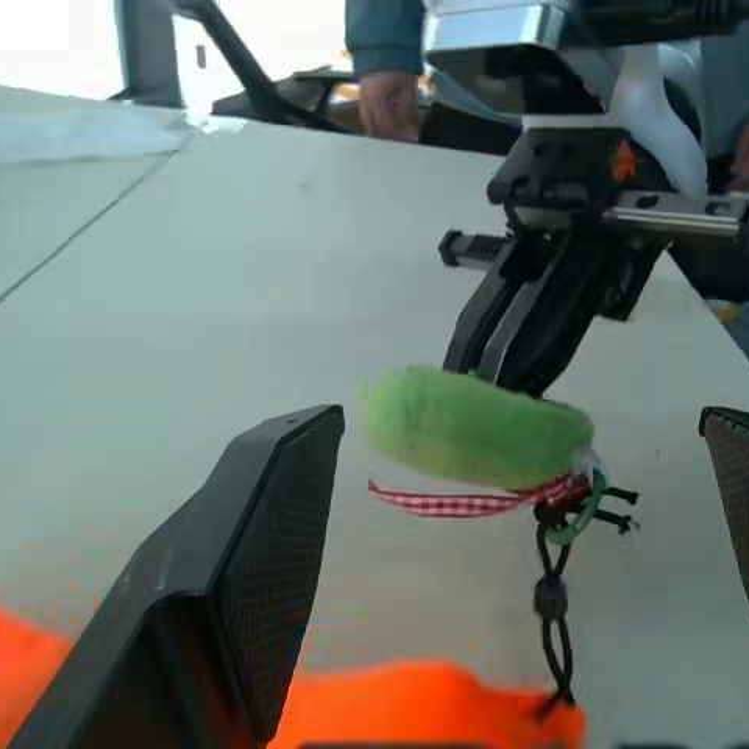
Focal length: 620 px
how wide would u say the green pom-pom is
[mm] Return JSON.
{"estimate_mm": 23}

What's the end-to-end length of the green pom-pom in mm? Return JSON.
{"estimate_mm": 51}

